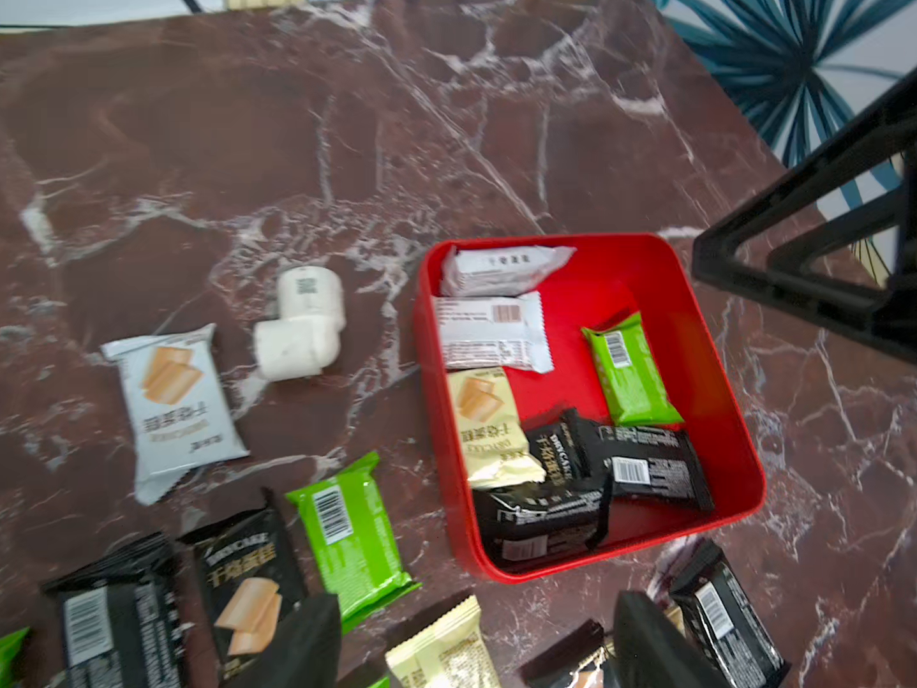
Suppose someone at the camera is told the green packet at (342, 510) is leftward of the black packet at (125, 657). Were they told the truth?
no
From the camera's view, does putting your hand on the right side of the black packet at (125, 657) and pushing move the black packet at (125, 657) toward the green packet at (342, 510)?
no
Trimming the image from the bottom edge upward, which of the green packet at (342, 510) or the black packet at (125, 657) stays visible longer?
the green packet
